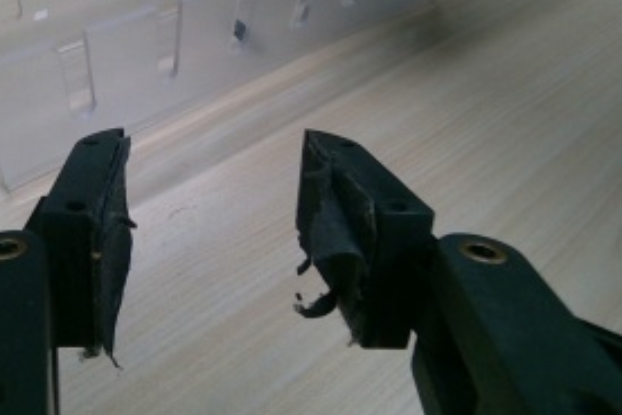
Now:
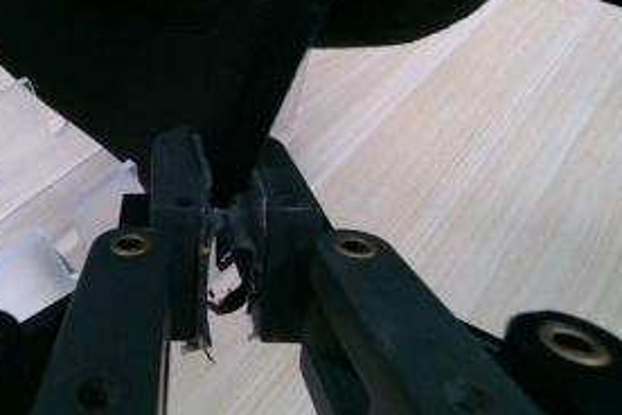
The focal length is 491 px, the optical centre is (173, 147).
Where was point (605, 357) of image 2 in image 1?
on the gripper
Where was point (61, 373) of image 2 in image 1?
on the gripper
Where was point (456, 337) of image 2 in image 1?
on the gripper
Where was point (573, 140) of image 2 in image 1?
out of view
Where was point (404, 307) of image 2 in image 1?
on the gripper
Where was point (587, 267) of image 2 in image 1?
out of view
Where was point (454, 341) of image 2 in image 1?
on the gripper
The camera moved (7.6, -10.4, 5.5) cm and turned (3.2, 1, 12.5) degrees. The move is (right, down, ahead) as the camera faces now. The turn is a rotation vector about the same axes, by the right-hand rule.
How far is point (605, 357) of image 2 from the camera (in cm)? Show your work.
In image 1: it moves with the camera, so can't triangulate
Estimated depth ~ 5.5 cm
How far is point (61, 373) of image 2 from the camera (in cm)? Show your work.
In image 1: it moves with the camera, so can't triangulate
Estimated depth ~ 5.1 cm
